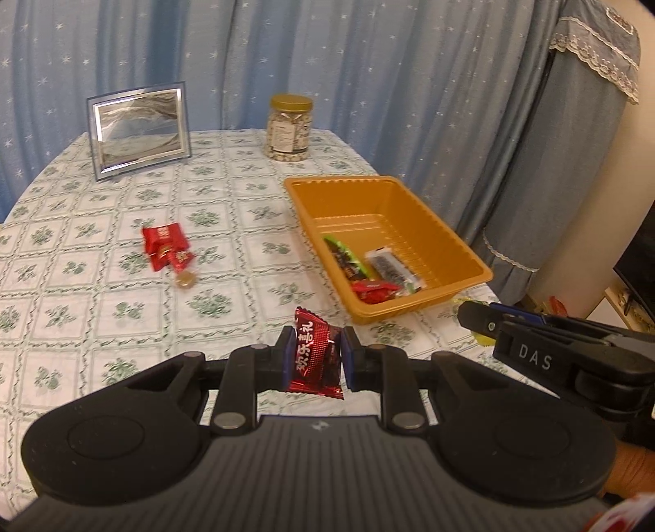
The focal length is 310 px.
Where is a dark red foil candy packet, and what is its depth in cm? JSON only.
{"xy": [317, 362], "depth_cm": 13.7}
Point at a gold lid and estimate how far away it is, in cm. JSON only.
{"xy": [281, 102], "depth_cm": 59.0}
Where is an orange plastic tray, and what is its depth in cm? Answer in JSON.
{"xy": [369, 213], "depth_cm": 54.3}
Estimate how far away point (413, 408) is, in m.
0.06
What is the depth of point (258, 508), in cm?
3.7
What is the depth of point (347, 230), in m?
0.50
